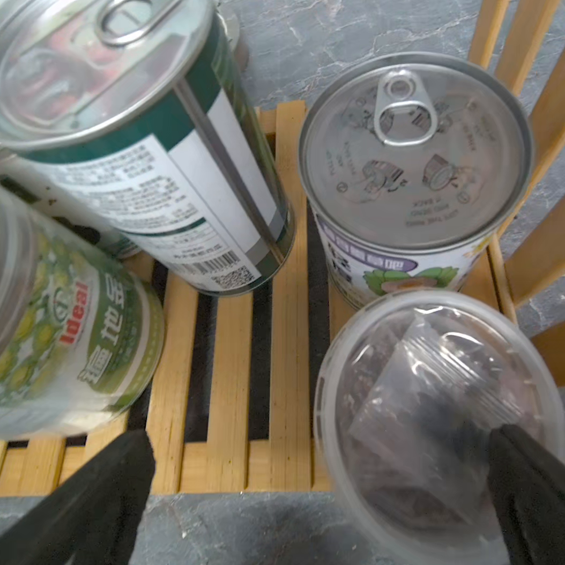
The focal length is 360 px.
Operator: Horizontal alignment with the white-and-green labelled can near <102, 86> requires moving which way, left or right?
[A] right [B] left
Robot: B
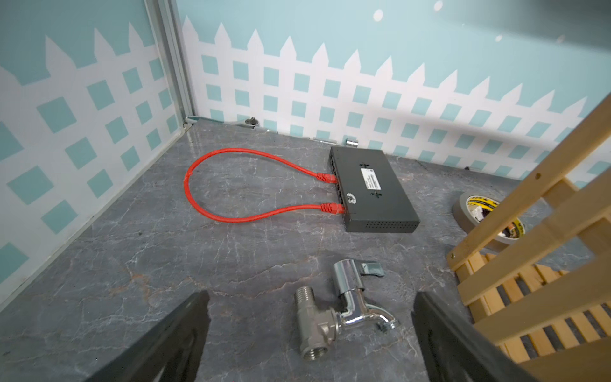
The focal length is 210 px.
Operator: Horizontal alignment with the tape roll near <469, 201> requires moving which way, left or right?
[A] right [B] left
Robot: A
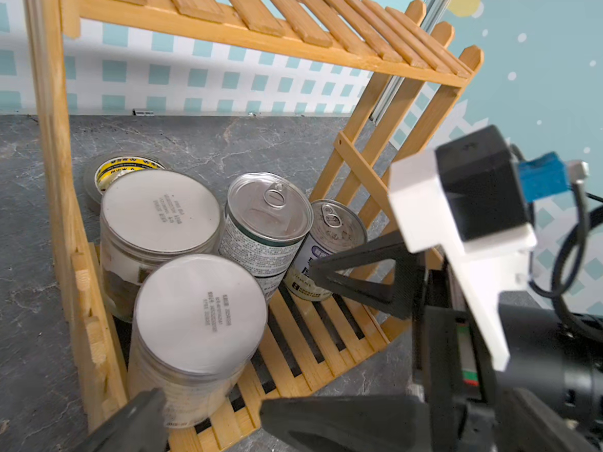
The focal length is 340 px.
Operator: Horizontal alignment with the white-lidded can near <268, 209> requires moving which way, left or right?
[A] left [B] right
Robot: A
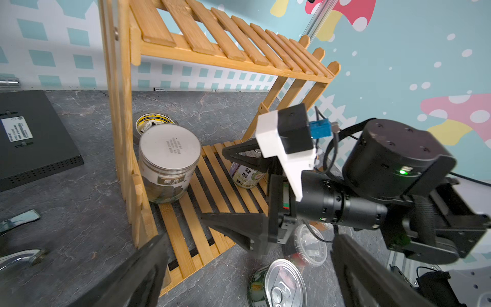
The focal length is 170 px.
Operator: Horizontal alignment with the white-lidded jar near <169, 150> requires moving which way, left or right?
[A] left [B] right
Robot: A
